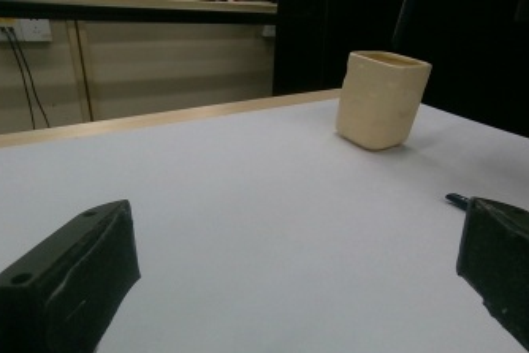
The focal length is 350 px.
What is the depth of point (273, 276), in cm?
23.9
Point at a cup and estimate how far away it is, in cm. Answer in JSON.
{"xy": [387, 75], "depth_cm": 39.1}
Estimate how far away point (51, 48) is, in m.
1.22
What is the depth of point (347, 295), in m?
0.23
